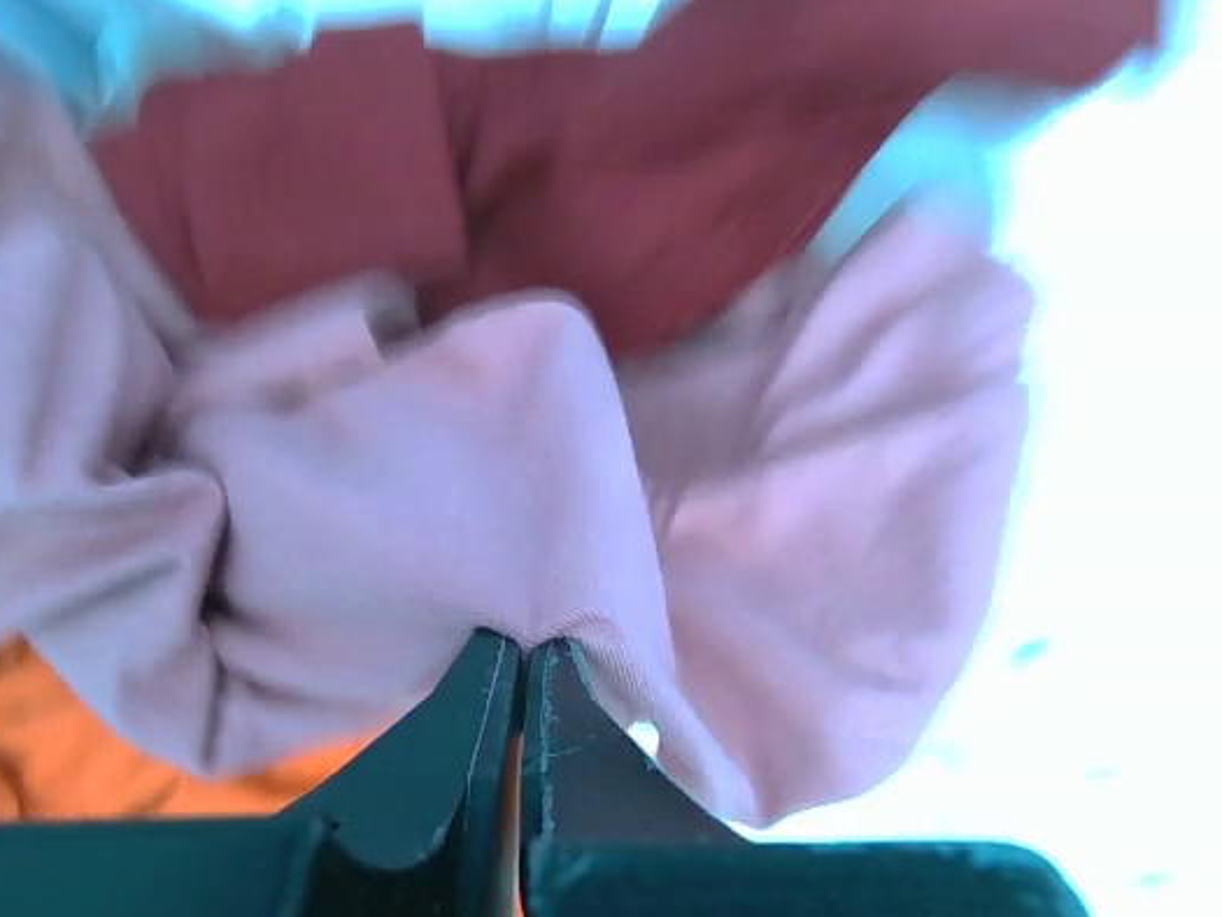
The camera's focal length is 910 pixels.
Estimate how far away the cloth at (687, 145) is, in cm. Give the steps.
True span ≈ 27.7 cm
Edge pixels: (163, 268), (1156, 36)
Span in pixels = √((1156 - 163)² + (268 - 36)²) = 1020 px
Distance = focal length · true span / span in pixels = 910 · 27.7 / 1020 = 24.7 cm
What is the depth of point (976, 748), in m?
0.396
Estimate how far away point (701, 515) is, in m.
0.239
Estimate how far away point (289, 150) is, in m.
0.267
